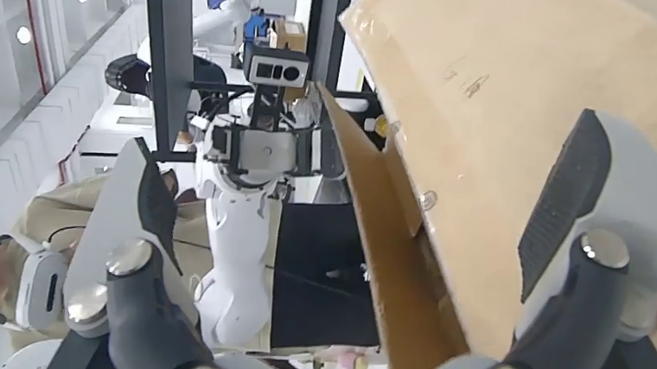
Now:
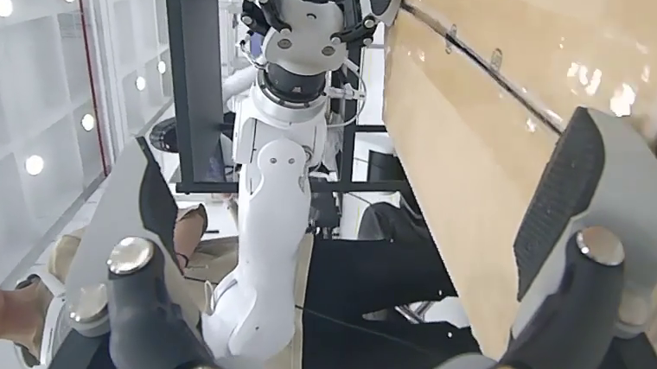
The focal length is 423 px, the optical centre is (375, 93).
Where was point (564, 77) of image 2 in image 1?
hidden
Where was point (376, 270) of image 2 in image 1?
[340, 233]
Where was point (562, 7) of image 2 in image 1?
hidden
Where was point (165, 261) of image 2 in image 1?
on the gripper
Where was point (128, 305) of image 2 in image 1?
on the gripper
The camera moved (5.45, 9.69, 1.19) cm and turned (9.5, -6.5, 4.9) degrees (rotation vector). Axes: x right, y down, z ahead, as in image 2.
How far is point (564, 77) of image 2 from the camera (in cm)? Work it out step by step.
Match in image 1: hidden, so can't triangulate
Estimated depth ≈ 11.9 cm
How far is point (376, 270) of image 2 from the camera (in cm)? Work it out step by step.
Match in image 1: (340, 233)
Lens distortion: small
With the camera's turn undone = (340, 233) rotated by (-9.5, 6.5, -4.9) degrees = (403, 316)
Shift in y = 316 - 270 = 46 px
Pixels from centre = 316 - 93 = 223 px
Depth = (focal length × move down - pixels from centre × move ahead) / shift = (423 × 9.69 - 223 × 1.19) / 46 = (4098.87 - 265.37) / 46 = 3833.5 / 46 = 83.3 cm
